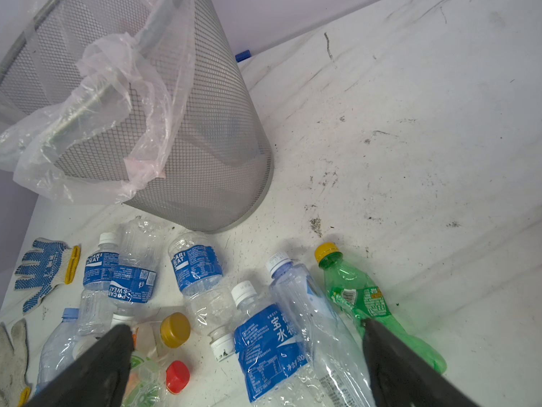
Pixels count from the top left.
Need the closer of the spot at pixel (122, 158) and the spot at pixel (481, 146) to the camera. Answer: the spot at pixel (122, 158)
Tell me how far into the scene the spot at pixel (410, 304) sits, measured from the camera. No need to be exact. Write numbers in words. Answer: thirty centimetres
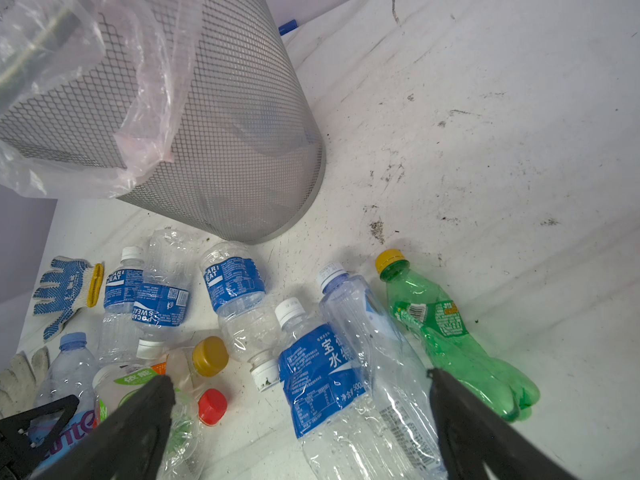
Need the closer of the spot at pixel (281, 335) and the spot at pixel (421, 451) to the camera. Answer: the spot at pixel (421, 451)
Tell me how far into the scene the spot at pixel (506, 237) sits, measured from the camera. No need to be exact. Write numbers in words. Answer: twenty-eight centimetres
